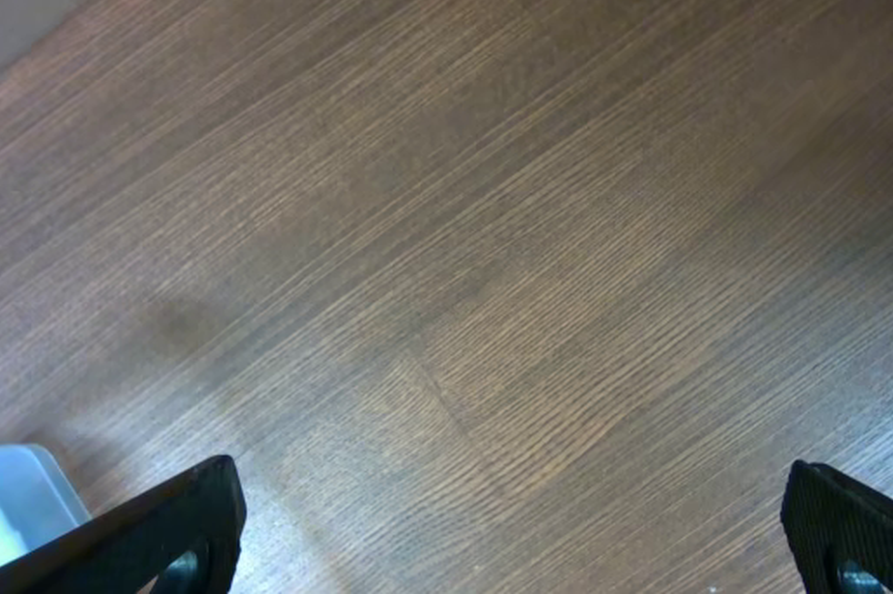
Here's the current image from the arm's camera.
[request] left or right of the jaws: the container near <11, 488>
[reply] Left
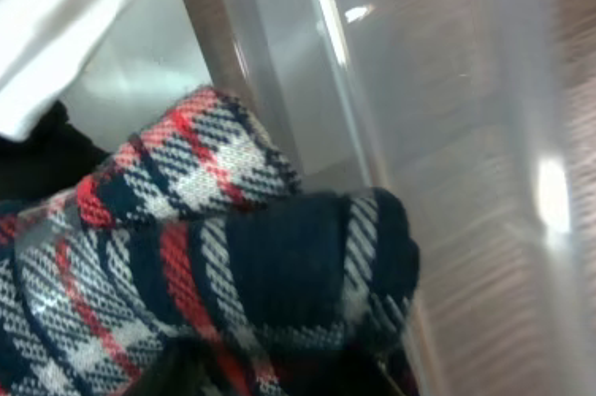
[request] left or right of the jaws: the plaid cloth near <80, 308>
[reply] Left
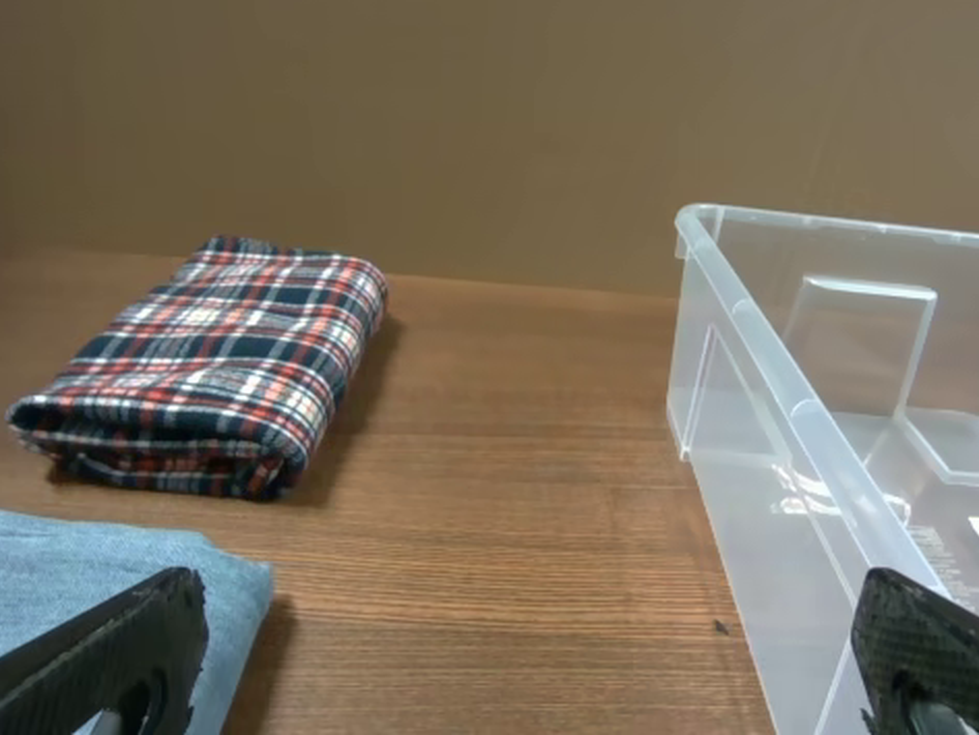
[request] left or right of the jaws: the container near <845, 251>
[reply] Right
